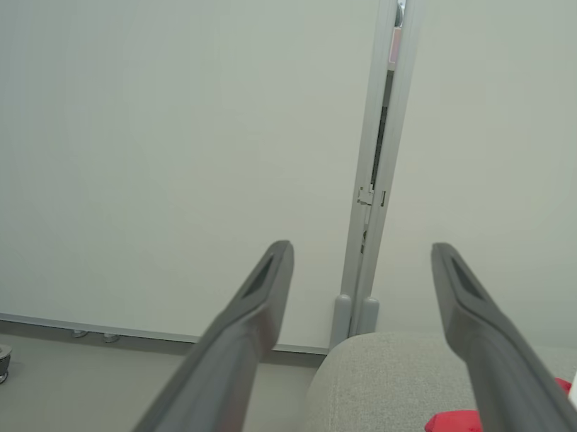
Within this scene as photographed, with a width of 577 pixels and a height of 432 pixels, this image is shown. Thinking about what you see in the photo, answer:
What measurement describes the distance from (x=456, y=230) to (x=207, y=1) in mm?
672

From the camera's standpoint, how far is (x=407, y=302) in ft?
2.571

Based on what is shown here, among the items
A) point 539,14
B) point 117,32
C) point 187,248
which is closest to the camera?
point 539,14

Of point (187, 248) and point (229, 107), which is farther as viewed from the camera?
point (187, 248)

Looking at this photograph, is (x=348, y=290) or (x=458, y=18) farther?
(x=348, y=290)

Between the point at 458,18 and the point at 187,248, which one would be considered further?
the point at 187,248

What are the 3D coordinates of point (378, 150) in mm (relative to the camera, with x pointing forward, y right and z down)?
(707, 187, -137)

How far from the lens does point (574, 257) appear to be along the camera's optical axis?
69.1 cm

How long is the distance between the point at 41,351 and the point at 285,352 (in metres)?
0.591

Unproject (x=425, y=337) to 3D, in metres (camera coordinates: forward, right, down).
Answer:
(0.483, 0.200, 0.181)

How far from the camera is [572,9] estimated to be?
0.569 metres

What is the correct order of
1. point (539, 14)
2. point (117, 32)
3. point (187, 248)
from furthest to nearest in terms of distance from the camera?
point (187, 248) → point (117, 32) → point (539, 14)

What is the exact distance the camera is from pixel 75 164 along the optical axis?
0.795m

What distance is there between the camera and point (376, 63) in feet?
2.154

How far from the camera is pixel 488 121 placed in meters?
0.648

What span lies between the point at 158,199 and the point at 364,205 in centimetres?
43.9

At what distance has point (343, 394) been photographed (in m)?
0.399

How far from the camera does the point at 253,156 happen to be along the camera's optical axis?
2.428 feet

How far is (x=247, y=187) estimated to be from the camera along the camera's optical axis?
2.497ft

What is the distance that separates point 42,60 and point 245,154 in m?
0.422

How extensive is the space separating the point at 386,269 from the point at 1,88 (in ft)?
2.858

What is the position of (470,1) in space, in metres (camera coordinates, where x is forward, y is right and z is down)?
(0.598, 0.336, -0.403)

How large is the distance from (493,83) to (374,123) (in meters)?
0.246
